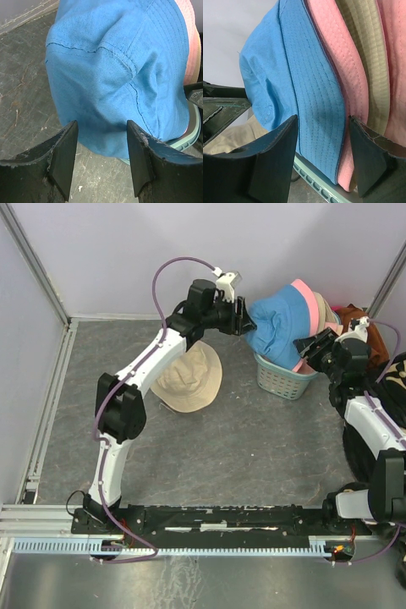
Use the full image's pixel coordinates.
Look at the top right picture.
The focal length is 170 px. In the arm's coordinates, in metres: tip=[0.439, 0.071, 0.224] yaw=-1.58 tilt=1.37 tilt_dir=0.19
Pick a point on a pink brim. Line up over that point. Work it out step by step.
Pink brim: at (333, 63)
Where the gripper would land: (325, 121)
Gap right in the picture: about 0.031 m
Gap up in the picture: about 0.036 m
Picture right, in the arm's axes = (cos(yaw), sin(yaw)) = (cos(-1.58), sin(-1.58)) = (-0.009, -1.000)
Picture up, in the arm's axes = (-sin(yaw), cos(yaw)) = (1.000, -0.009)
Move = gap right * picture right + gap up * picture up = 0.031 * (-0.009, -1.000) + 0.036 * (1.000, -0.009) = (0.036, -0.031) m
Goal = tip + move = (0.439, 0.071) + (0.036, -0.031) = (0.475, 0.040) m
Length of the move = sqrt(0.036^2 + (-0.031)^2) = 0.048 m
Lined up before moving (within 0.02 m)? 0.048 >= 0.02, so no
